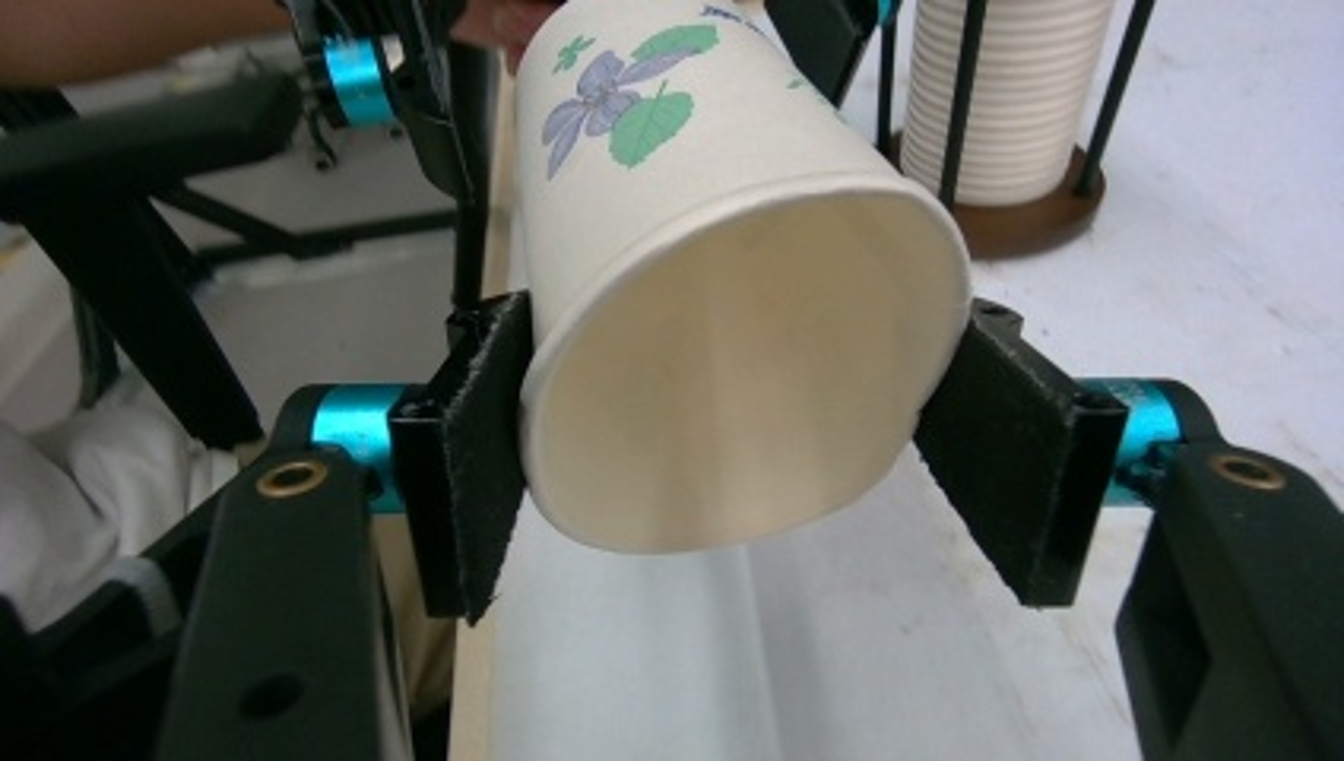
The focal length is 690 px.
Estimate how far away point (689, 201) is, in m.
0.072
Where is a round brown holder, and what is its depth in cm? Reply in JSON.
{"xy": [1025, 229], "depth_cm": 29.1}
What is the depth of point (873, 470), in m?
0.109
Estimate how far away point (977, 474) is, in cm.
9.2
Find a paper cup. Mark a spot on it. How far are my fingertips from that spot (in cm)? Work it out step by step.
Where the fingertips would meet: at (725, 420), depth ≈ 11.2 cm
Paper cup: at (673, 195), depth ≈ 7.4 cm
Forward = object depth - fingertip depth = 7.4 - 11.2 = -3.8 cm
Right of the fingertips ≈ -0.9 cm
Down from the fingertips ≈ -2.6 cm
Total distance = √(forward² + right² + down²) = √((-3.8)² + (-0.9)² + (-2.6)²) = 4.7 cm
